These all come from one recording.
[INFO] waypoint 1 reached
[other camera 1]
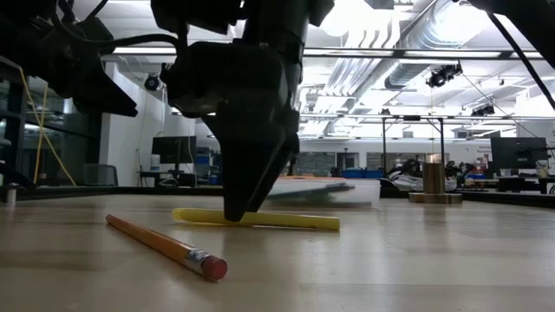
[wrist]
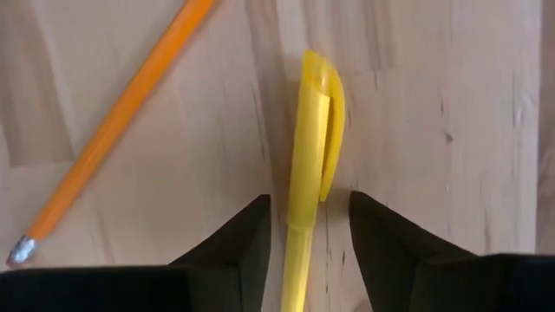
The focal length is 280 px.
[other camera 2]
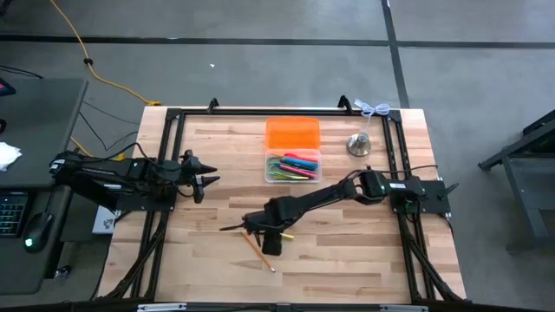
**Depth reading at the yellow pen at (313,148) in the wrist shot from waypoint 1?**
2.9 inches

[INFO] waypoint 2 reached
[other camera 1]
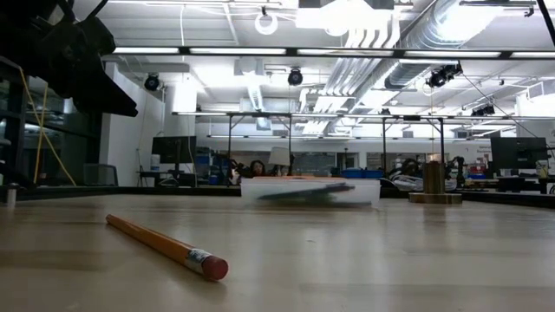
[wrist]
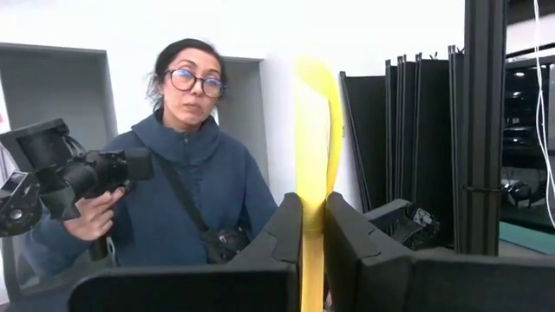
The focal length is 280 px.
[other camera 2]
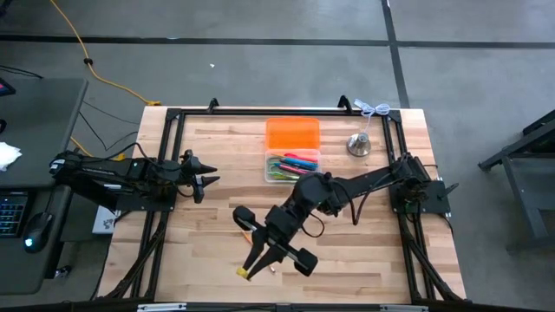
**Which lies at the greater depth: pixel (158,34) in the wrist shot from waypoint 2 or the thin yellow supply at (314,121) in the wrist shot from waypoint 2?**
Pixel (158,34) in the wrist shot from waypoint 2

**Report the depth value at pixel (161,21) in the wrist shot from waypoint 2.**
114.1 inches

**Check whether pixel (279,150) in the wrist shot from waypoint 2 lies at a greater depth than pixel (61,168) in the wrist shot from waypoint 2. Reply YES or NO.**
YES

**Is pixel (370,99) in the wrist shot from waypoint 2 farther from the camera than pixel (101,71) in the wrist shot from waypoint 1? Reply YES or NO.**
YES

